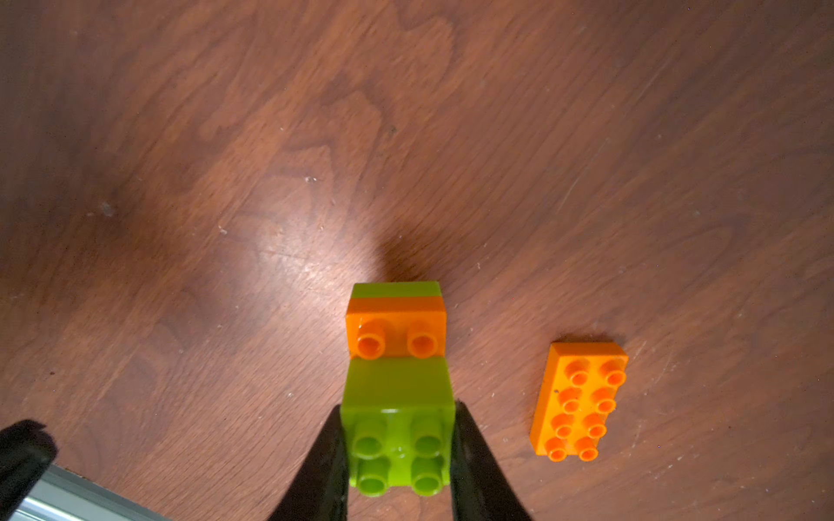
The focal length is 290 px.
Question: Tell me whether the orange brick at pixel <586, 367> is left or right of the end effector.
Answer: Confirmed: right.

Question: From the wrist camera's point of view, how high or low is the lime-green long brick at pixel <398, 404> relative to the gripper's aim, in metres?
Answer: Approximately 0.017 m up.

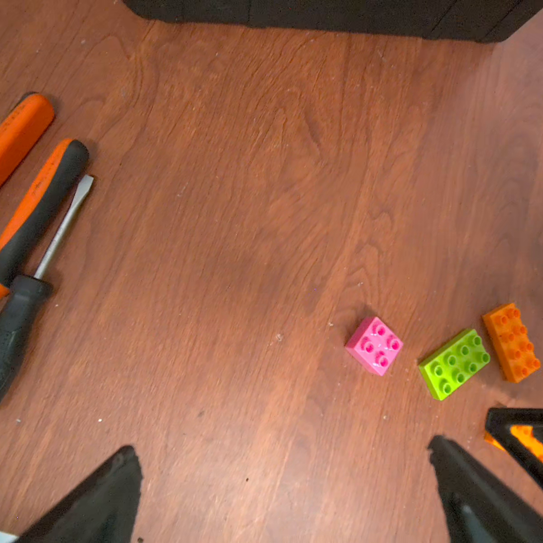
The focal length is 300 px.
Question: Tell me whether the pink brick at pixel <373, 345> is left or right of the end effector.
Answer: Confirmed: right.

